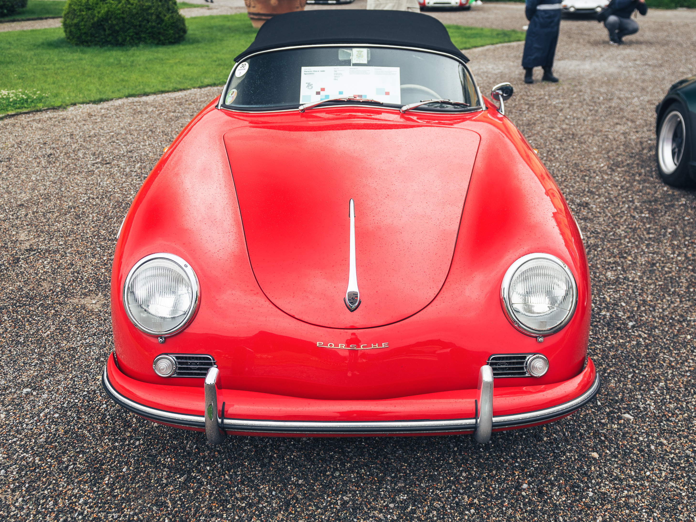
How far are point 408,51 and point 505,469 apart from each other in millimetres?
2237

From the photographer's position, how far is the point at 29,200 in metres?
5.13

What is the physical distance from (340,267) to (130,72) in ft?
29.6

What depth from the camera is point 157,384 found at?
86.5 inches

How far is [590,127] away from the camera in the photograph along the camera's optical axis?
710 cm

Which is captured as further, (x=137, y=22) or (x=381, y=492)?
(x=137, y=22)

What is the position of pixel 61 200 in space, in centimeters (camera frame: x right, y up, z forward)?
(-235, 49, 512)

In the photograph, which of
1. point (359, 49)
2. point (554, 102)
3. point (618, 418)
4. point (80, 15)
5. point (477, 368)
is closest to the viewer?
point (477, 368)

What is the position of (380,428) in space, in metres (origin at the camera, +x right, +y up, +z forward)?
(0.11, -0.55, 2.01)

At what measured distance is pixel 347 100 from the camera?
3.22m

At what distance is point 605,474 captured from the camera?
2359 mm

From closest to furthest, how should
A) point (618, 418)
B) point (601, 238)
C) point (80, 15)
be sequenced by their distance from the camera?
point (618, 418) < point (601, 238) < point (80, 15)

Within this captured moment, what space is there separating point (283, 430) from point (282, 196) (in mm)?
919

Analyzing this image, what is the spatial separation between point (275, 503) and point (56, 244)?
295cm

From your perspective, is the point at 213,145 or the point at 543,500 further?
the point at 213,145

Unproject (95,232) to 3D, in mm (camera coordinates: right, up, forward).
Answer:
(-1851, 210, 4568)

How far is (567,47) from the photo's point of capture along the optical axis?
12625mm

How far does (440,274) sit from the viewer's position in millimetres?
2218

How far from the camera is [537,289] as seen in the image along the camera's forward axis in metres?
2.16

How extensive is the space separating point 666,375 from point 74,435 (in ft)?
8.86

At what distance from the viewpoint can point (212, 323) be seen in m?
2.13

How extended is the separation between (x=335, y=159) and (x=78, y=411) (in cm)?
158
